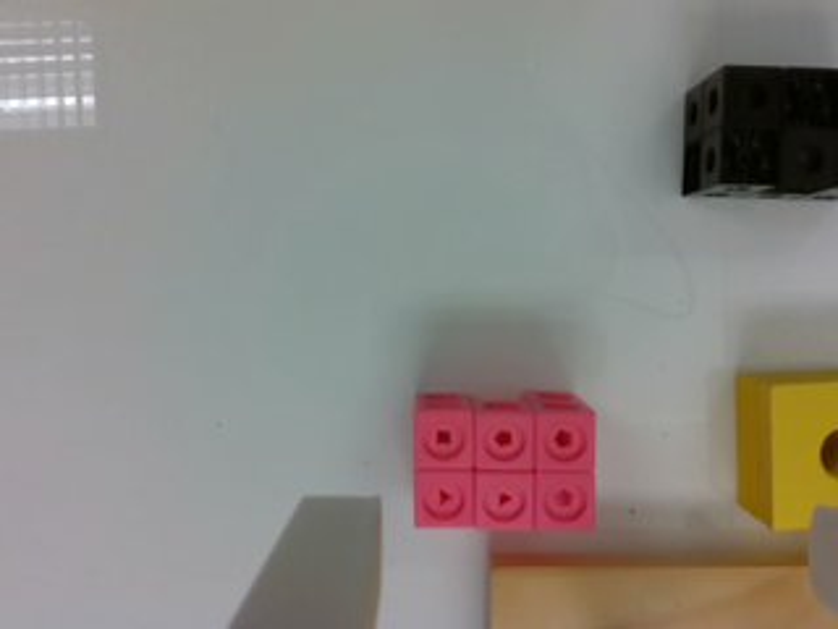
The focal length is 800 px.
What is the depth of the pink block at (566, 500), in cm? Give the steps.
Physical span ≈ 1.9 cm
Endpoints: (538, 500), (595, 500)
Span in pixels = 595 − 538 = 57 px
Distance = focal length × physical span ÷ span in pixels = 800 × 1.9 ÷ 57 = 26.7 cm
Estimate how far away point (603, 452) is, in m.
0.30
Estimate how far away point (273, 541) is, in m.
0.30
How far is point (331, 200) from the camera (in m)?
0.29
